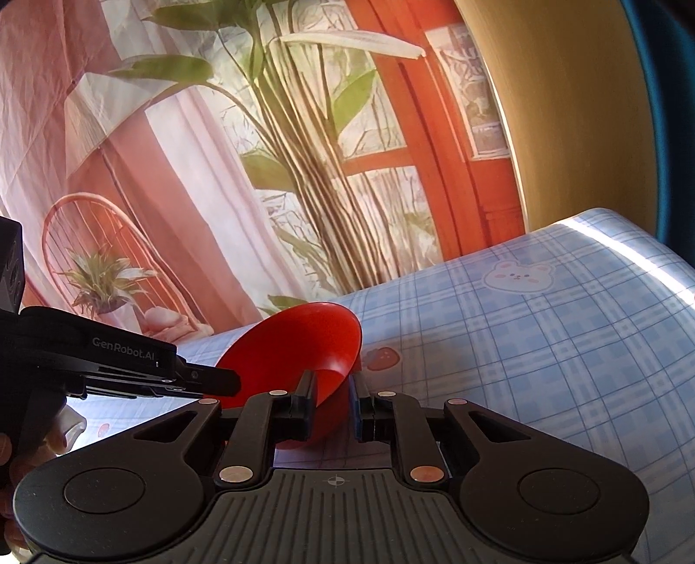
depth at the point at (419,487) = 5.3 centimetres
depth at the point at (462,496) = 4.8 centimetres
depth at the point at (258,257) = 44.1 centimetres
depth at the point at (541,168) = 28.9 centimetres
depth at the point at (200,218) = 41.8 centimetres
